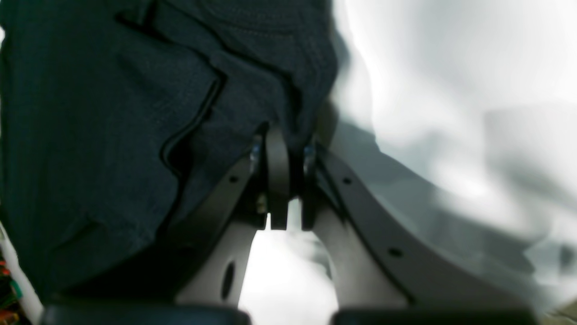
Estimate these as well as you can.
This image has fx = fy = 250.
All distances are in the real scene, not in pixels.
Q1. how far is it the spot at (420, 144) to the spot at (433, 169)
A1. 0.014 m

Q2. Quick one: depth of the spot at (574, 240)?
A2. 0.103 m

Q3. Find which of the spot at (405, 91) and the spot at (228, 205) lies farther from the camera.
A3. the spot at (405, 91)

Q4. Is the spot at (314, 91) in excess of 0.06 m from the lens?
A4. yep

Q5. Camera distance of the spot at (420, 144)?
A5. 0.121 m

Q6. For this image, determine the depth of the spot at (421, 143).
A6. 0.121 m

